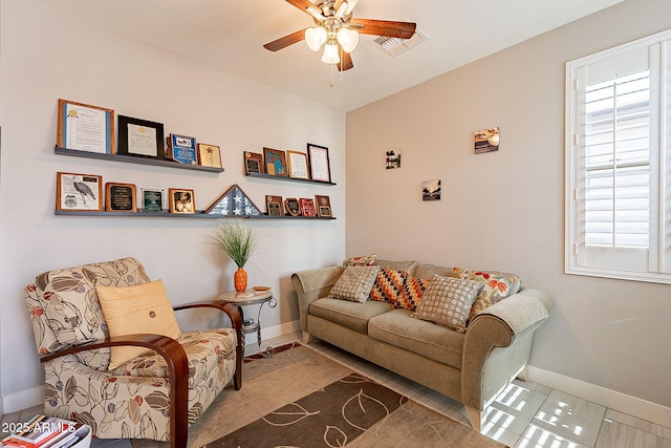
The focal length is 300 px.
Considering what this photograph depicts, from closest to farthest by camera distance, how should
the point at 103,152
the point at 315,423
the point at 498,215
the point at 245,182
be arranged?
the point at 315,423
the point at 103,152
the point at 498,215
the point at 245,182

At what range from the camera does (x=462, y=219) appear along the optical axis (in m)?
2.88

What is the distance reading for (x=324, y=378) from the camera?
2.44m

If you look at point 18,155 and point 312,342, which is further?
point 312,342

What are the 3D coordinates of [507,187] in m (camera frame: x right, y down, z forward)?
(1.50, -0.32, 2.58)

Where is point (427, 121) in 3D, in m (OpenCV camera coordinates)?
(0.98, -1.09, 3.16)

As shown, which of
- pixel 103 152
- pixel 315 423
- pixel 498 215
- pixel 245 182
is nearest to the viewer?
pixel 315 423

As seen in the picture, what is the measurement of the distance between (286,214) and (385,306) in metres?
1.48

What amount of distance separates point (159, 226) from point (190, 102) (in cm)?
117

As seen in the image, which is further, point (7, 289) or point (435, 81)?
point (435, 81)

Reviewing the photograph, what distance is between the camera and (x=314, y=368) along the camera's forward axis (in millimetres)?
2592

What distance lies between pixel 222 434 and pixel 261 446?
27 cm

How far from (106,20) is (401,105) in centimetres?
274

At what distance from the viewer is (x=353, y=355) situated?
290cm

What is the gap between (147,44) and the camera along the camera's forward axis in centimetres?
251

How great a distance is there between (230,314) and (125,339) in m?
0.69

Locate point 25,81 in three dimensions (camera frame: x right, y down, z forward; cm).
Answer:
(-211, -97, 202)

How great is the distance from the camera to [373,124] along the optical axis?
12.2ft

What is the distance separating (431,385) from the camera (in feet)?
6.76

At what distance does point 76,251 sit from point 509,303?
3077mm

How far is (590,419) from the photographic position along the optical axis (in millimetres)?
1930

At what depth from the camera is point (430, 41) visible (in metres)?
2.45

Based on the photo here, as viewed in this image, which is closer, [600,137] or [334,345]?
[600,137]
